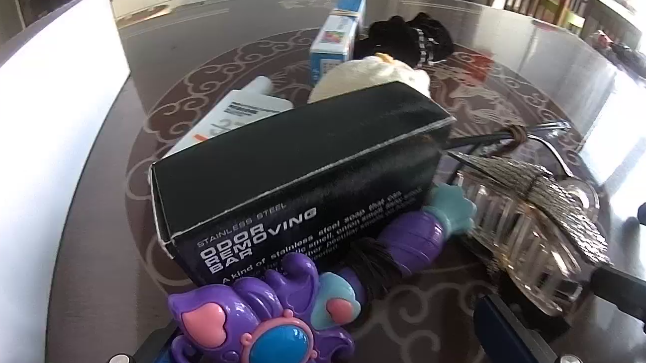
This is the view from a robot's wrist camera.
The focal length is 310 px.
[request] will need to grip the black box, how wide is it
Roughly is fine. Tell me briefly.
[reply] roughly 58 millimeters
[request] What is the distance between the camera and the black box? Roughly is fine. Answer in a sentence.
[reply] I'd say 82 millimeters.
